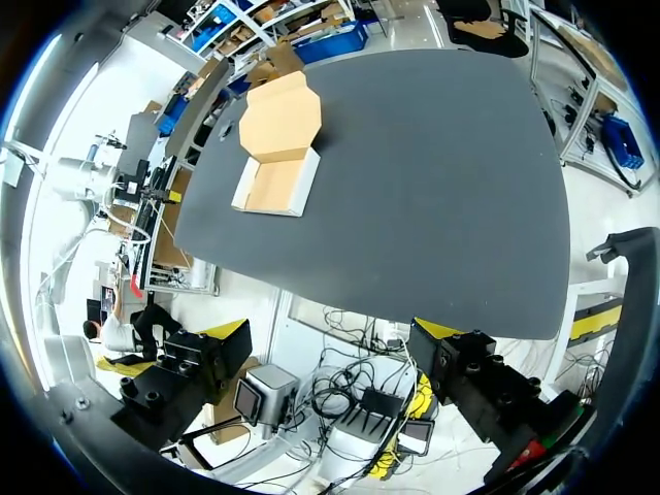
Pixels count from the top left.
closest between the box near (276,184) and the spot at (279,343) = the box near (276,184)
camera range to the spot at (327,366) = 101 centimetres
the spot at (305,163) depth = 41 centimetres
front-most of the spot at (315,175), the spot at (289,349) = the spot at (315,175)
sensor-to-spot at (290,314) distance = 123 centimetres
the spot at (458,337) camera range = 8 centimetres
